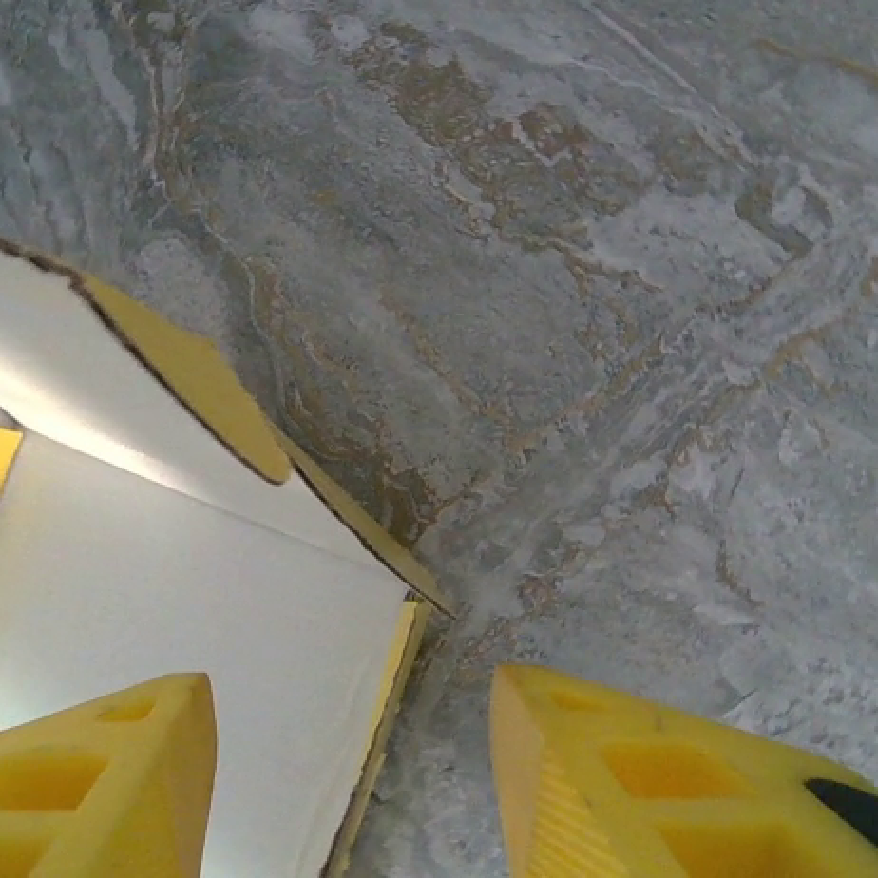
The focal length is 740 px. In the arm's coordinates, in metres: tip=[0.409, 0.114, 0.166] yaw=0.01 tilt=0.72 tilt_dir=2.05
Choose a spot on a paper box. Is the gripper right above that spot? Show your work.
Paper box: at (120, 527)
Where the gripper would land: (531, 617)
Offset right in the picture ≈ -0.159 m
Offset up in the picture ≈ 0.034 m
Picture right, in the arm's axes = (cos(yaw), sin(yaw)) = (cos(0.01), sin(0.01)) = (1.000, 0.010)
Picture up, in the arm's axes = (-sin(yaw), cos(yaw)) = (-0.010, 1.000)
Move = offset right × picture right + offset up × picture up = -0.159 × (1.000, 0.010) + 0.034 × (-0.010, 1.000) = (-0.159, 0.032) m
Goal = tip + move = (0.409, 0.114) + (-0.159, 0.032) = (0.250, 0.146) m
Distance to move = √((-0.159)² + 0.032²) = 0.162 m
Lined up (within 0.02 m)? 0.162 ≥ 0.02, so no
